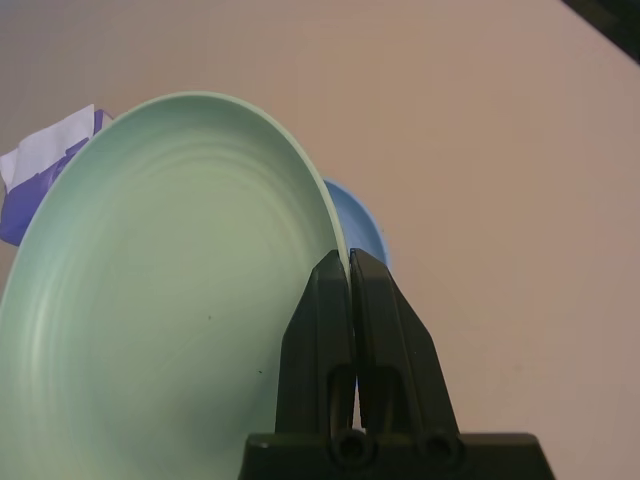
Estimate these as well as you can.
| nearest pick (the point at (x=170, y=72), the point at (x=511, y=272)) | point at (x=511, y=272) |
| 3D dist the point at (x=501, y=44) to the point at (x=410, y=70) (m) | 0.072 |
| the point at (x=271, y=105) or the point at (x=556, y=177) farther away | point at (x=271, y=105) |
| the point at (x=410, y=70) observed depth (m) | 0.334 |
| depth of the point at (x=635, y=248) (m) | 0.215 |
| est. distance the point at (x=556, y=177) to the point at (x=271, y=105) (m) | 0.255 |
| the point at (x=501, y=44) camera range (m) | 0.309 |
